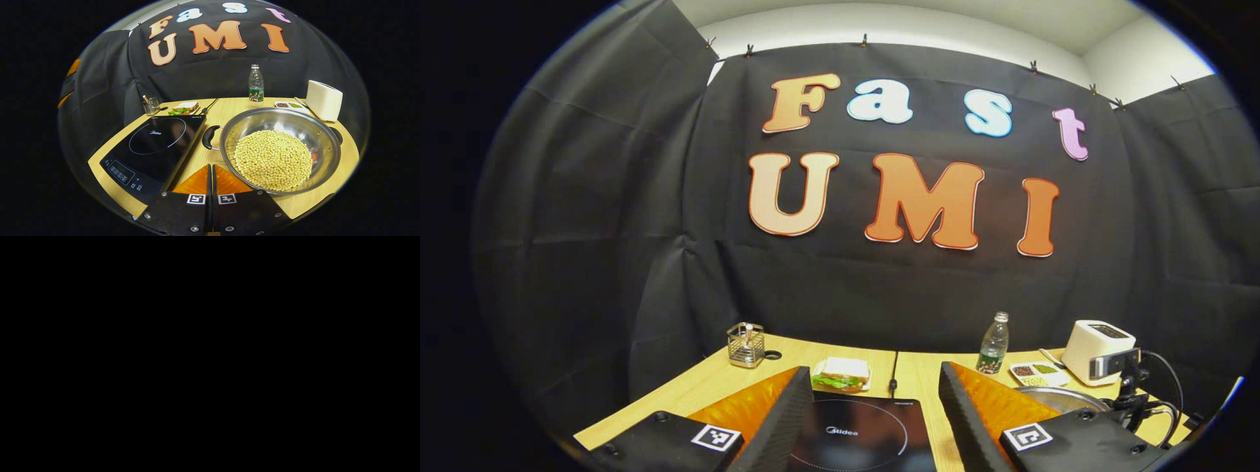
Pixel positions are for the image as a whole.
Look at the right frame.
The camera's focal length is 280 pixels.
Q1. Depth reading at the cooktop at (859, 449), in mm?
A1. 282 mm

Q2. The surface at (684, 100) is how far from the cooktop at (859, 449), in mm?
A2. 1295 mm

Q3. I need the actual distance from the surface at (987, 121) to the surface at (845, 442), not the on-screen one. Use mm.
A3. 1099 mm

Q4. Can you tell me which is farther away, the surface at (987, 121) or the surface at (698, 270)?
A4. the surface at (698, 270)

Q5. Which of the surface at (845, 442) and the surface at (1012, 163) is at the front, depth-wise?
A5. the surface at (845, 442)

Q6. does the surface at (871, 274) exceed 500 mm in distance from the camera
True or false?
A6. true

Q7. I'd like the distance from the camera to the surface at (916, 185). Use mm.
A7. 838 mm

